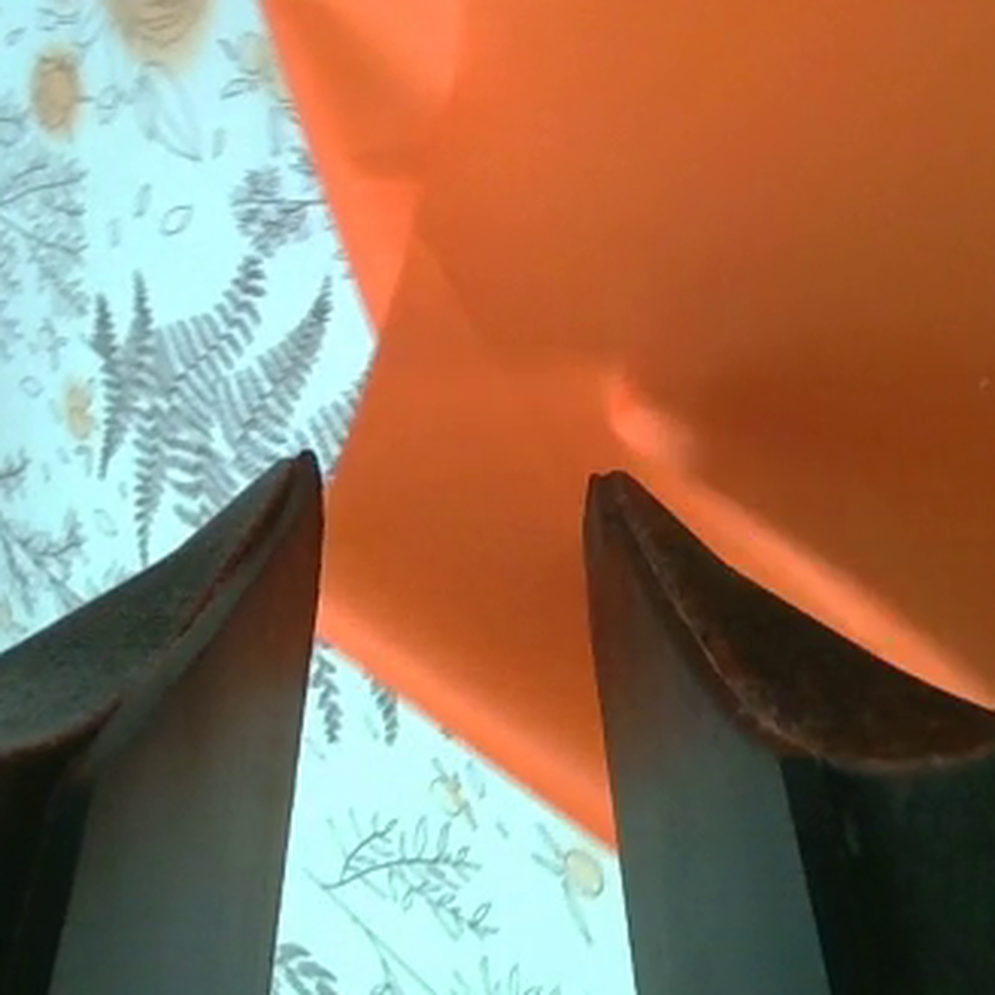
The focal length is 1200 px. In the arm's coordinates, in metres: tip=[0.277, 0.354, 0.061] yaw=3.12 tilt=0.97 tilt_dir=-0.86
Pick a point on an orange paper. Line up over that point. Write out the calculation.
Orange paper: pixel (860, 50)
Spot straight below the gripper: (652, 426)
Offset right in the image ≈ 0.029 m
Offset up in the image ≈ 0.055 m
Image right, in the arm's axes = (cos(yaw), sin(yaw)) = (cos(3.12), sin(3.12)) = (-1.000, 0.022)
Image up, in the arm's axes = (-sin(yaw), cos(yaw)) = (-0.022, -1.000)
Move = offset right × image right + offset up × image up = 0.029 × (-1.000, 0.022) + 0.055 × (-0.022, -1.000) = (-0.030, -0.054) m
Target = tip + move = (0.277, 0.354) + (-0.030, -0.054) = (0.247, 0.300) m
Length of the move = √((-0.030)² + (-0.054)²) = 0.062 m
Lined up to begin with (within 0.02 m)? 0.062 ≥ 0.02, so no
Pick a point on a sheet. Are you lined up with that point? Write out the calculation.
Sheet: pixel (4, 225)
Spot straight below the gripper: (652, 426)
Offset right in the image ≈ -0.210 m
Offset up in the image ≈ 0.012 m
Image right, in the arm's axes = (cos(yaw), sin(yaw)) = (cos(3.12), sin(3.12)) = (-1.000, 0.022)
Image up, in the arm's axes = (-sin(yaw), cos(yaw)) = (-0.022, -1.000)
Move = offset right × image right + offset up × image up = -0.210 × (-1.000, 0.022) + 0.012 × (-0.022, -1.000) = (0.210, -0.017) m
Target = tip + move = (0.277, 0.354) + (0.210, -0.017) = (0.487, 0.337) m
Length of the move = √(0.210² + (-0.017)²) = 0.211 m
Lined up (within 0.02 m)? 0.211 ≥ 0.02, so no
